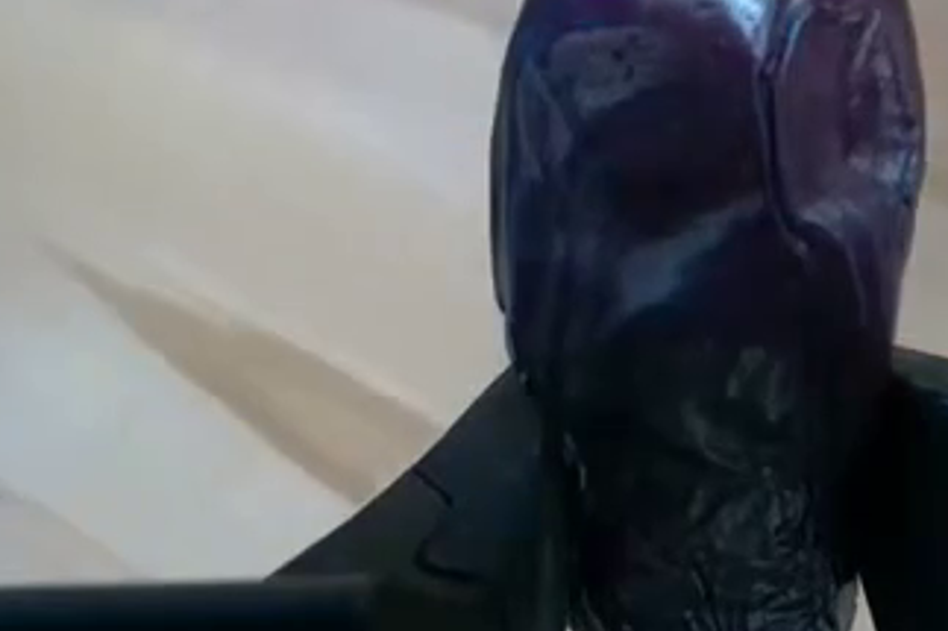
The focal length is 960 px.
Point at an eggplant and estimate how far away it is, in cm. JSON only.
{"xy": [708, 148], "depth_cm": 7.3}
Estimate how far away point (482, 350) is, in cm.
19.9
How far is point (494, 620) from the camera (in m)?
0.05
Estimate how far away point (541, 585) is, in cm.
6.9
